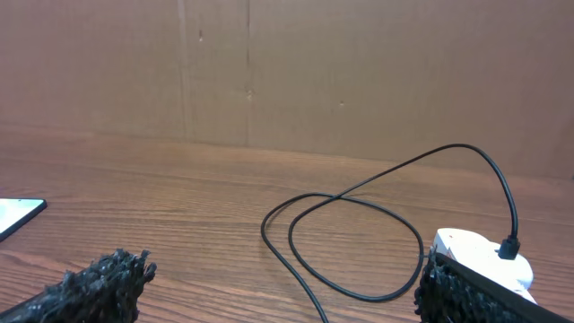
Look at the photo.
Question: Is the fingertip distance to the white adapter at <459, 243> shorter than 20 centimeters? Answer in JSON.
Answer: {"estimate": false}

